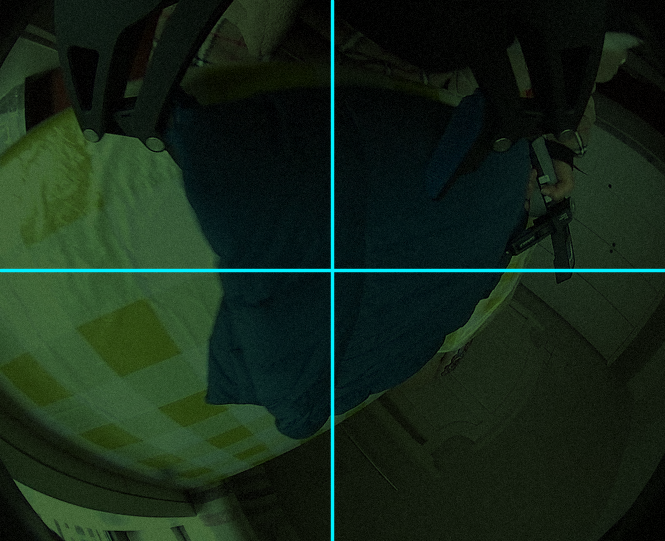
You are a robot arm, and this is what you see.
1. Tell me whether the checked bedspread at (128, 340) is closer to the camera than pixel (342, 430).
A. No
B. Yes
B
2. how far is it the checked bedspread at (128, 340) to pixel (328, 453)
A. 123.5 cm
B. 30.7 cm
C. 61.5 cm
A
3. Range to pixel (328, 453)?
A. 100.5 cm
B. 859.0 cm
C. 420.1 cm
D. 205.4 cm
A
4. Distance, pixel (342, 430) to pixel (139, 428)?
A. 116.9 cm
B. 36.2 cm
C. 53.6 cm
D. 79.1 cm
A
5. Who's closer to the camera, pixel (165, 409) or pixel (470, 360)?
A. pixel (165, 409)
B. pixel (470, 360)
A
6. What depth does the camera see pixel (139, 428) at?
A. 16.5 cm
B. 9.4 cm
A
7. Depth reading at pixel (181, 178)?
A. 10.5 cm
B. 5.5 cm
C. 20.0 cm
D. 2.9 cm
A
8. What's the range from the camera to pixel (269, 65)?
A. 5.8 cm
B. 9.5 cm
B
